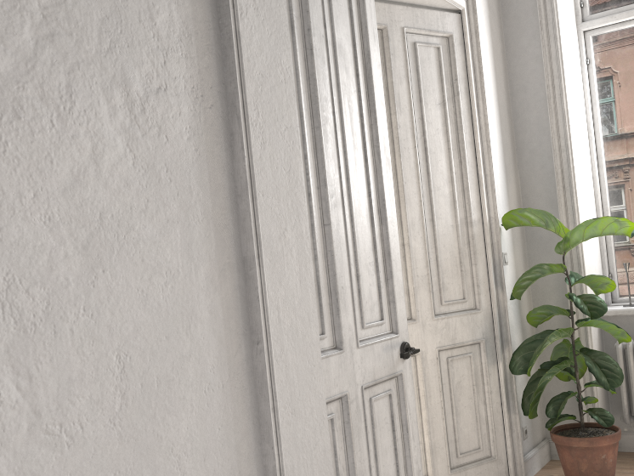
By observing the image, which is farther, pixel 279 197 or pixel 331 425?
pixel 331 425

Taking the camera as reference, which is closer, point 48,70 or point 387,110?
point 48,70

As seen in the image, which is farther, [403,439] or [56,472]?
[403,439]

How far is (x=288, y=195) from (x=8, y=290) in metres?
1.21

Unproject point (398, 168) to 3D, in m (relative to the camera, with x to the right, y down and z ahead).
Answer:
(0.44, -0.37, 4.10)

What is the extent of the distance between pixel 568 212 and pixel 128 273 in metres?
3.51

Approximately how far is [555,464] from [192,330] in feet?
11.1

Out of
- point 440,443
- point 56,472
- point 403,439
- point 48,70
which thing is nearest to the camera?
point 56,472

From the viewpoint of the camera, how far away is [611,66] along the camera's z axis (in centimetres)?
518

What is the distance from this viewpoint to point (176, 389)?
7.10 ft

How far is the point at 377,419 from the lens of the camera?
3.20 meters

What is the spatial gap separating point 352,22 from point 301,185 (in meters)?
0.97

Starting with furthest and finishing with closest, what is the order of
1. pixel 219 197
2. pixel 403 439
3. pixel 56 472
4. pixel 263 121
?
pixel 403 439 → pixel 263 121 → pixel 219 197 → pixel 56 472

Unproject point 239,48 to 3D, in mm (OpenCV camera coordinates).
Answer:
(-264, -642, 2582)

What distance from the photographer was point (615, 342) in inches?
195

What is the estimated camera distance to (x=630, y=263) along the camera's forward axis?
16.8 feet

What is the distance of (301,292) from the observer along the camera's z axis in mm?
2752

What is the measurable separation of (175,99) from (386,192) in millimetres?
1385

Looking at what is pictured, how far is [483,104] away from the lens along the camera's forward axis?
4490 mm

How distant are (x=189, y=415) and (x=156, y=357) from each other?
0.22 metres

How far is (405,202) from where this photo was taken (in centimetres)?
409

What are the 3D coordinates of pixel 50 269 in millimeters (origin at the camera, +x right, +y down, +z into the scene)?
(-657, 79, 1853)

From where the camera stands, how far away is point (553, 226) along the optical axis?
4435mm
